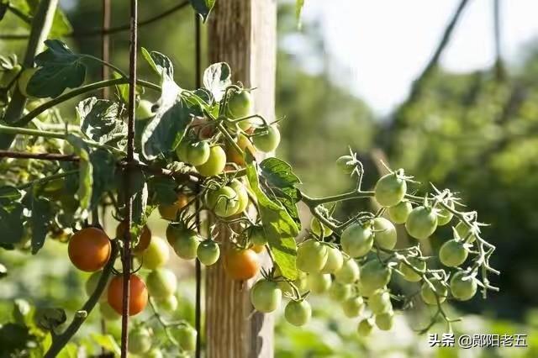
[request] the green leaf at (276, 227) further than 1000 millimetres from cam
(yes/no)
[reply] No
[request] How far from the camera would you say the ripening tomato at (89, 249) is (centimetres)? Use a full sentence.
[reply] From the viewpoint of this photo, the ripening tomato at (89, 249) is 72.2 centimetres away.
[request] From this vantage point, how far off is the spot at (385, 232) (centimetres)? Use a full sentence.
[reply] The range from the camera to the spot at (385, 232) is 75.2 centimetres.
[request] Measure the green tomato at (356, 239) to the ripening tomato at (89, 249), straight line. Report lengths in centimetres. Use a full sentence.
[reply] Taking depth into account, the green tomato at (356, 239) and the ripening tomato at (89, 249) are 16.8 centimetres apart.
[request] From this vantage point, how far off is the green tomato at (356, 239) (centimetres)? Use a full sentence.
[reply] Measured from the camera, the green tomato at (356, 239) is 72.0 centimetres away.
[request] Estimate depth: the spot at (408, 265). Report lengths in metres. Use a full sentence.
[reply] The spot at (408, 265) sits 0.766 metres from the camera.
